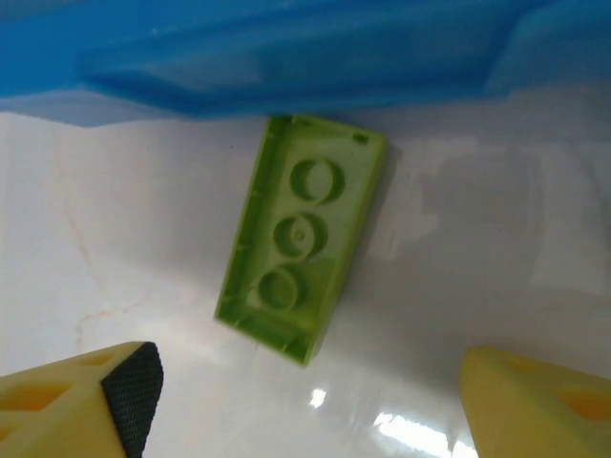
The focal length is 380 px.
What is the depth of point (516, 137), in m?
0.089
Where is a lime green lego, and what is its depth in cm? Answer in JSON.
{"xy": [319, 166], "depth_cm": 10.1}
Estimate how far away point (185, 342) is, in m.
0.135
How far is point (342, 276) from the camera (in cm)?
10.3
